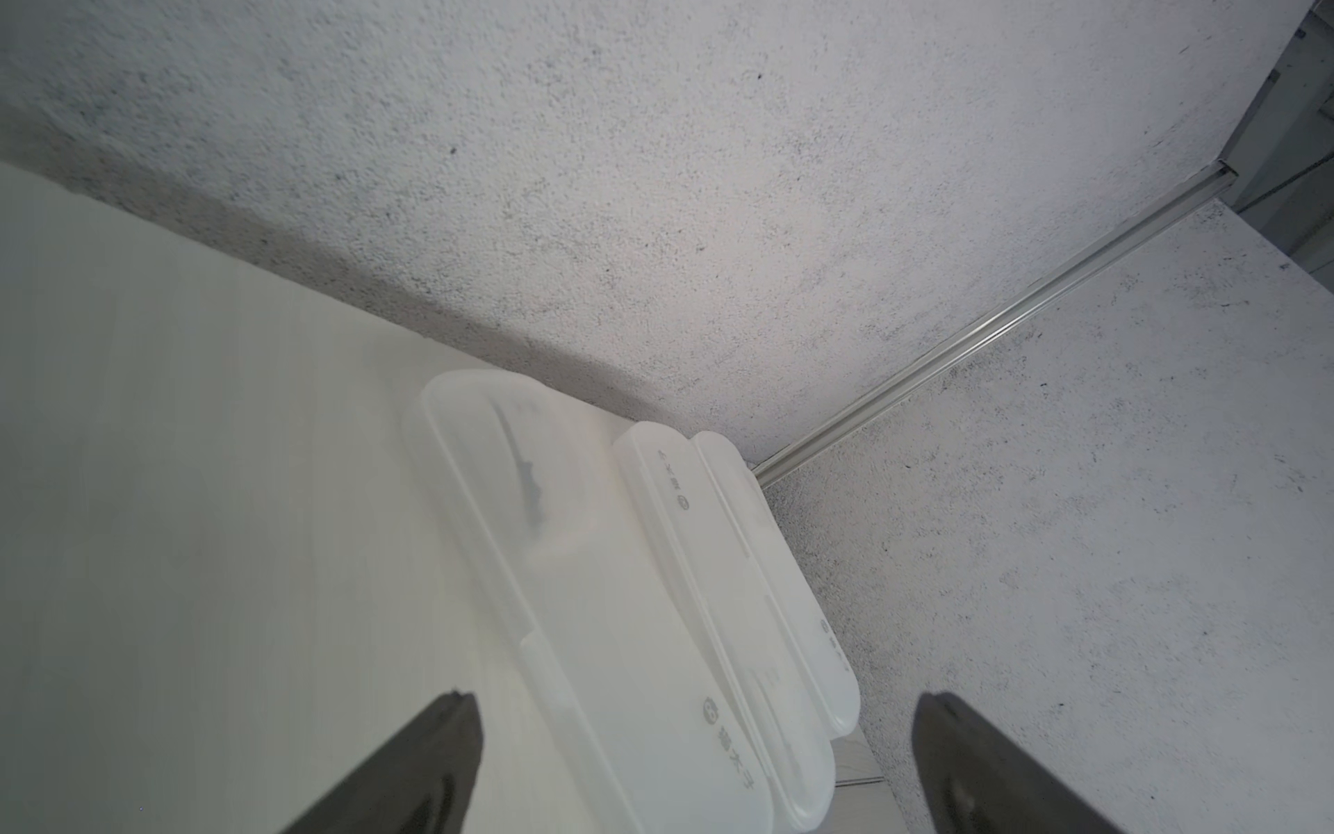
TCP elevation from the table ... 0.08 m.
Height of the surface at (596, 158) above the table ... 0.08 m.
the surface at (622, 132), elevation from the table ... 0.10 m.
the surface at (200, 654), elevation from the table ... 0.00 m.
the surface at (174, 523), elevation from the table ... 0.00 m.
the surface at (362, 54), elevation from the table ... 0.04 m.
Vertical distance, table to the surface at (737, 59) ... 0.17 m.
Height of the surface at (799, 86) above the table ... 0.20 m.
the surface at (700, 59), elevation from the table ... 0.15 m.
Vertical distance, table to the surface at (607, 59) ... 0.12 m.
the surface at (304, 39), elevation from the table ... 0.03 m.
